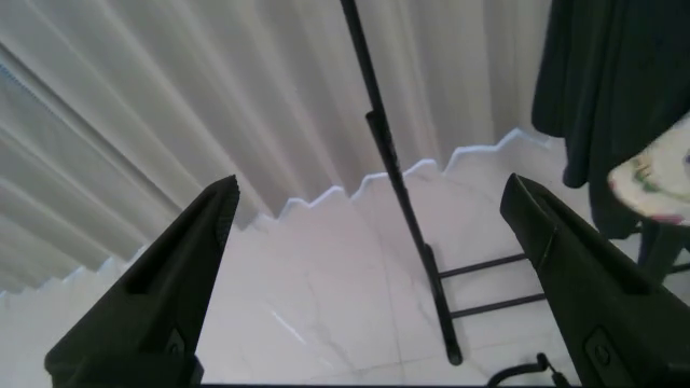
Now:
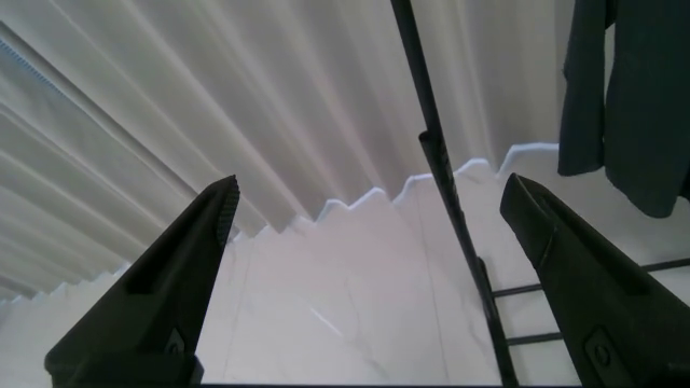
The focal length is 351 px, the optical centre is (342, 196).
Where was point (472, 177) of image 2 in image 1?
[422, 175]
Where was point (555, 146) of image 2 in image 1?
[493, 147]
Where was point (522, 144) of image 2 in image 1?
[465, 147]
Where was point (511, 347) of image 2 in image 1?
[454, 320]
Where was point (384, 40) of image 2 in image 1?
[341, 47]
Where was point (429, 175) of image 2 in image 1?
[384, 173]
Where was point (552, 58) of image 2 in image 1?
[485, 69]
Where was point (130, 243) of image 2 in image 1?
[87, 244]
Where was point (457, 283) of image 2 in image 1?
[408, 269]
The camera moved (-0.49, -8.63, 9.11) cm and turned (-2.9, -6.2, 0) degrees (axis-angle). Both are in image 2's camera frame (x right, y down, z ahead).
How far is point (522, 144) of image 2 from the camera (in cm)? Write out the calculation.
Same point in image 1: (465, 147)
Lens distortion: small
Without the rotation = (465, 147) rotated by (2.9, 6.2, 0) degrees = (511, 126)
Disparity in y = 126 - 144 = -18 px
Pixels from centre = 126 - 196 = -70 px
Depth = (focal length · move down - pixels from centre · move ahead) / disparity = (351 · (-8.63) - (-70) · 9.11) / (-18) = (-3029.13 - (-637.7)) / (-18) = -2391.43 / (-18) = 132.9 cm
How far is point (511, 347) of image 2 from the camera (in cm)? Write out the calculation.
Same point in image 1: (454, 320)
Lens distortion: small
Without the rotation = (454, 320) rotated by (2.9, 6.2, 0) degrees = (495, 305)
Disparity in y = 305 - 347 = -42 px
Pixels from centre = 305 - 196 = 109 px
Depth = (focal length · move down - pixels from centre · move ahead) / disparity = (351 · (-8.63) - 109 · 9.11) / (-42) = (-3029.13 - 992.99) / (-42) = -4022.12 / (-42) = 95.8 cm
